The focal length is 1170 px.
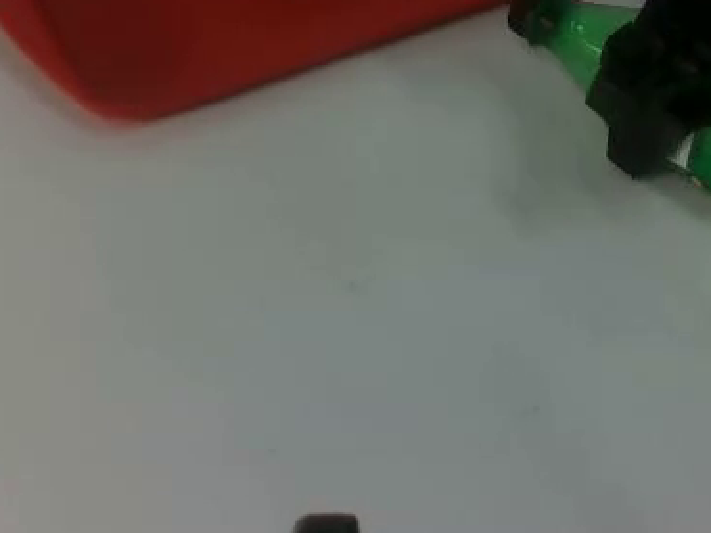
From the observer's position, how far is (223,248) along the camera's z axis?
1.715 ft

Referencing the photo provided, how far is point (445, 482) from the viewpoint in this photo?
444mm

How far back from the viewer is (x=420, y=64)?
596mm

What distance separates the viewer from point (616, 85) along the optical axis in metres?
0.496

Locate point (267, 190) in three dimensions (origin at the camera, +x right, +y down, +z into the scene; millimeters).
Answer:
(-41, -35, 544)

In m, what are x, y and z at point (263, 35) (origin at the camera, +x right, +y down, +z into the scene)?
(-0.047, -0.119, 0.608)

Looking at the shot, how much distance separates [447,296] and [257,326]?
8.2cm

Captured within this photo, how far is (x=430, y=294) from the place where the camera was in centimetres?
50.1

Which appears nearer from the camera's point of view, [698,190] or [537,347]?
[537,347]

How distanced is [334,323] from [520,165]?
124 mm

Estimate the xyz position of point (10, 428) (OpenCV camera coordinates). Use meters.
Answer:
(-0.135, 0.063, 0.467)

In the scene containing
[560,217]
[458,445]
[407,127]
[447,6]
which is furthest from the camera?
[447,6]

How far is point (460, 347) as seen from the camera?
483 mm

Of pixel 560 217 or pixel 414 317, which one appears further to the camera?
pixel 560 217

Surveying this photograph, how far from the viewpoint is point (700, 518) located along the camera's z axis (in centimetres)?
43.0

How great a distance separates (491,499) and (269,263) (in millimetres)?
147

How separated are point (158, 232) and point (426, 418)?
15.4 cm

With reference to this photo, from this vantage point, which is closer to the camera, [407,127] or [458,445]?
[458,445]

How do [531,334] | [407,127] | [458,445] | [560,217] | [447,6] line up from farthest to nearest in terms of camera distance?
[447,6] > [407,127] > [560,217] > [531,334] > [458,445]

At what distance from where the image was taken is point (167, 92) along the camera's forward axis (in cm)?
57.8

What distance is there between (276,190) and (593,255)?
0.147 metres

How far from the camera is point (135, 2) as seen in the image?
628mm

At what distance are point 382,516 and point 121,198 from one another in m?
0.202
